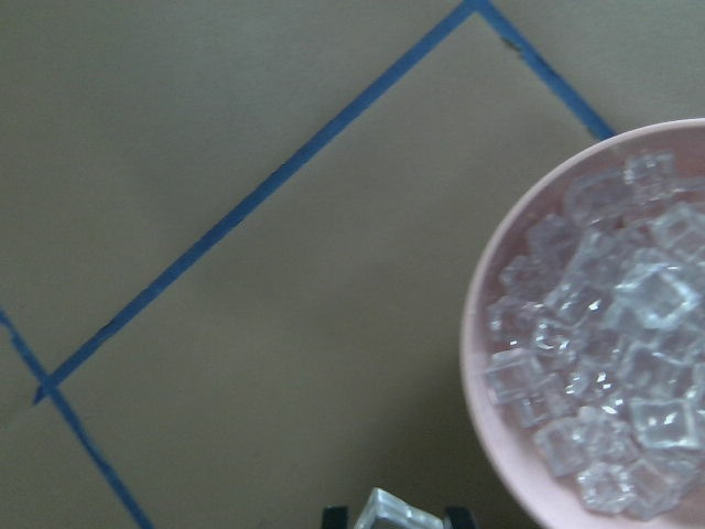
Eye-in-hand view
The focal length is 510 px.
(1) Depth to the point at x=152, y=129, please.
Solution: 36.2 cm
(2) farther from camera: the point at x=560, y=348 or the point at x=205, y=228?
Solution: the point at x=205, y=228
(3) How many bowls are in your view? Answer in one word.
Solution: One
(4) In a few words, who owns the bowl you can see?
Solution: Can't tell from the photo.
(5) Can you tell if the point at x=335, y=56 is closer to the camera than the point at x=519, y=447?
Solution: no
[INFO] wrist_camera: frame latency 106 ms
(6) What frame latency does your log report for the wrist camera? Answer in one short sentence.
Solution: The log reports a frame latency of 106 ms.
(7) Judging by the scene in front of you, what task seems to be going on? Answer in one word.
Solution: Scooping
